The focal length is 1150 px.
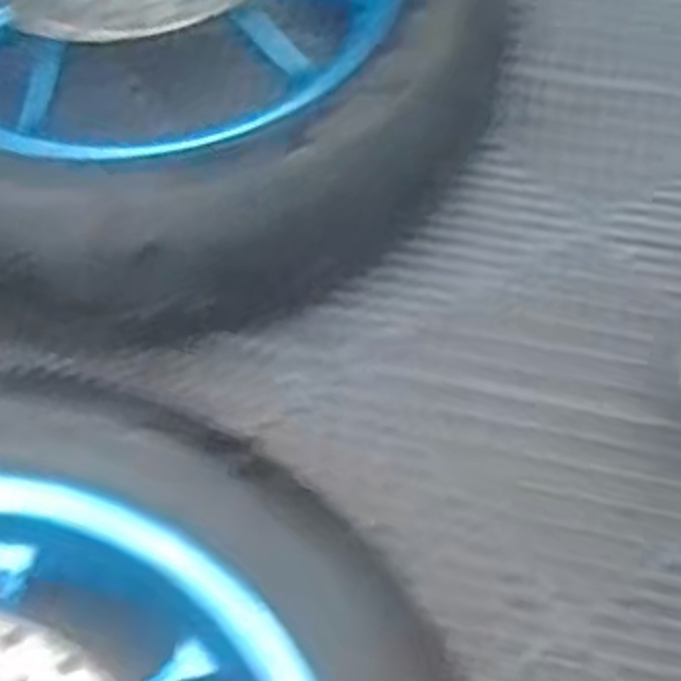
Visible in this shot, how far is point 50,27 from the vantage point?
0.733 metres

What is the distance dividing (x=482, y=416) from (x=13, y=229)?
314 millimetres

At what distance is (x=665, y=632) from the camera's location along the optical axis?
2.201 ft

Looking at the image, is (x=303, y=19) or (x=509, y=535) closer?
(x=509, y=535)

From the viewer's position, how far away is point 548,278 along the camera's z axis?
793 millimetres

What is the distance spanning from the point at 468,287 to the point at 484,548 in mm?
180

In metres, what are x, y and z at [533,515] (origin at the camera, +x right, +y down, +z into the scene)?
(0.112, 0.101, 0.709)

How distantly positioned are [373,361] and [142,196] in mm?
202

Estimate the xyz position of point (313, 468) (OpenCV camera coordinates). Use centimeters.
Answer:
(-1.7, 7.5, 70.4)

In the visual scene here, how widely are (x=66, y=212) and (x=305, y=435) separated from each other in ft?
0.669

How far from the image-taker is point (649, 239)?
810mm

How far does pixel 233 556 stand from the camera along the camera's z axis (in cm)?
57.7

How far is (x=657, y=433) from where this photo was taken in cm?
73.8

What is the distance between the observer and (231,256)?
0.668 m

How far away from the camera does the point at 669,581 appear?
687 millimetres

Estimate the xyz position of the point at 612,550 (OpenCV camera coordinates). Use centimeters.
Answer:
(15.4, 11.8, 69.8)

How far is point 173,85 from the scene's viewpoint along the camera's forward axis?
873 millimetres

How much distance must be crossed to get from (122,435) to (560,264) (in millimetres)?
348

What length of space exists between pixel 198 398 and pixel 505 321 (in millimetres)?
211

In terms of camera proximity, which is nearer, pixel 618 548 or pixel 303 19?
pixel 618 548
